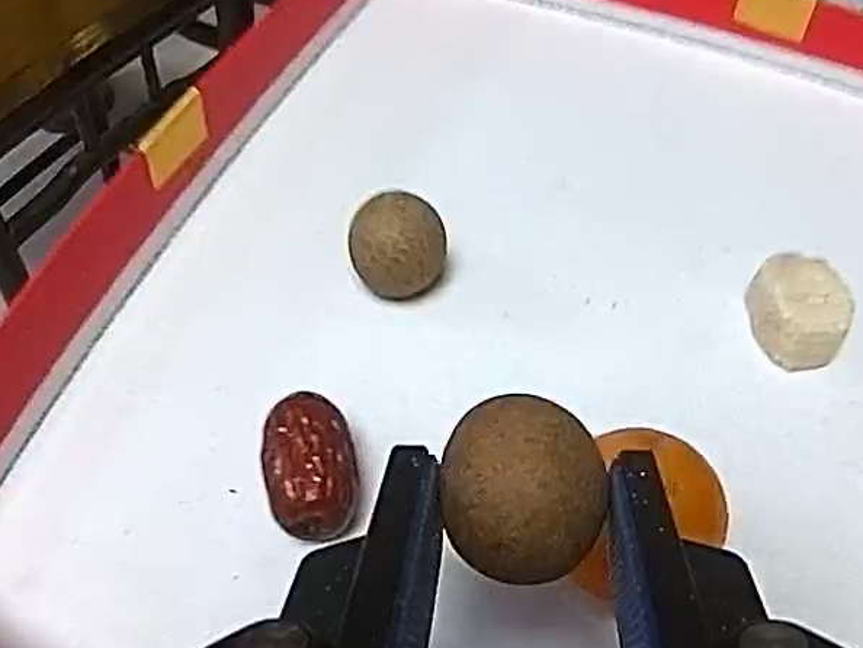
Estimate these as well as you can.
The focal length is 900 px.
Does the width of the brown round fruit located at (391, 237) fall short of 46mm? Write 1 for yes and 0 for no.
1
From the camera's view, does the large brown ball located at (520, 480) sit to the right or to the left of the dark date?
right
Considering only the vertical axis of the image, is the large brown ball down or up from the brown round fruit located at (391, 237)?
down
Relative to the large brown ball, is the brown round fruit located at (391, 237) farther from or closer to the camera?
farther
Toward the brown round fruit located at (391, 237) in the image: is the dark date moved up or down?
up
